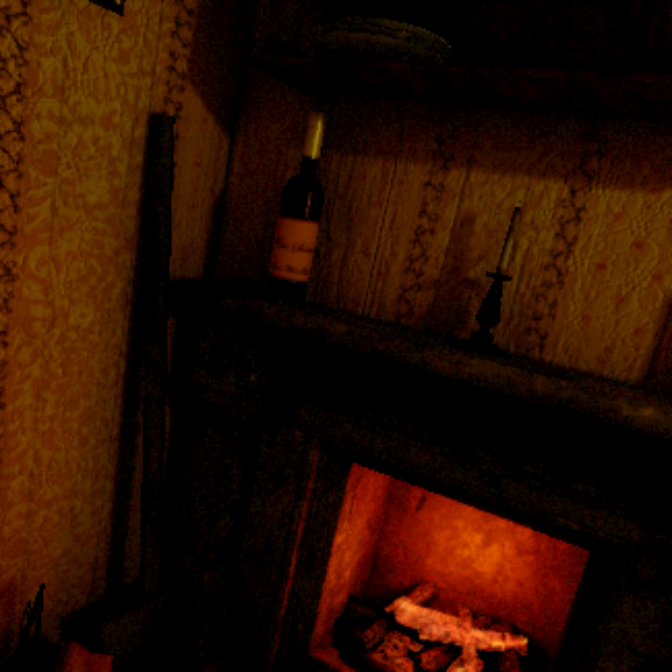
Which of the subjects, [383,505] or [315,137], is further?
[383,505]

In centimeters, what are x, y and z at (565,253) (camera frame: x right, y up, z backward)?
(51, 17, -159)

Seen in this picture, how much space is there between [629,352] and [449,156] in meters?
0.62

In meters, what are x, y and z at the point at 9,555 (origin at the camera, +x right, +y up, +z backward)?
(-0.83, -0.55, -1.55)

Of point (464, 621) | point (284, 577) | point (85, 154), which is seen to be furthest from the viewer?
point (464, 621)

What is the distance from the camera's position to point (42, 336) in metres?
1.51

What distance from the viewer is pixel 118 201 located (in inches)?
64.6

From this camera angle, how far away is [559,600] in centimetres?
209

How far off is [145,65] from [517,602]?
75.6 inches

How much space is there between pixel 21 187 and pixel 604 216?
1257 mm

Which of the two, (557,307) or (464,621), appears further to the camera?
(464,621)

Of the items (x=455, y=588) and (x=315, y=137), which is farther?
(x=455, y=588)

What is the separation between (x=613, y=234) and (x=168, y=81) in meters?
1.11

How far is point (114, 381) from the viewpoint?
5.76 ft

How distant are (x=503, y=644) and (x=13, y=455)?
156cm

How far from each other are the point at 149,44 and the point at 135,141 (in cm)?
22

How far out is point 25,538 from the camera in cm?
158

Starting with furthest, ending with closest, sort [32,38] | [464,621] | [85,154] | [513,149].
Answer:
[464,621] > [513,149] > [85,154] > [32,38]

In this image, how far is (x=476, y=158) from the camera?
1677 millimetres

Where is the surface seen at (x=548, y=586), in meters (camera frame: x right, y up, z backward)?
(0.68, -0.81, -2.11)

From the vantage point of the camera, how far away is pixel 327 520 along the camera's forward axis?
192 cm

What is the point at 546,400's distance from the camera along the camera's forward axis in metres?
1.40

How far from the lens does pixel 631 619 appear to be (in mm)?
1484
